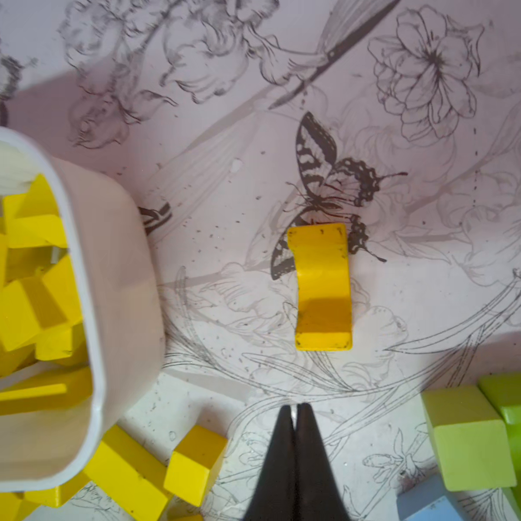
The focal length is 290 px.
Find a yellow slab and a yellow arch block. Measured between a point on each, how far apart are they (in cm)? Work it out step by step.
Yellow slab: at (54, 389), depth ≈ 17.8 cm
Yellow arch block: at (317, 243), depth ≈ 14.5 cm
Difference in the image plane ≈ 17.7 cm
Depth difference = 17.8 − 14.5 = 3.3 cm
Straight-line distance = √(difference in the image plane² + depth difference²) = √(17.7² + 3.3²) = 18.0 cm
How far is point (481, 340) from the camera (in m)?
0.16
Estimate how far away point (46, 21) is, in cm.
20.1
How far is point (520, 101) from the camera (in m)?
0.15
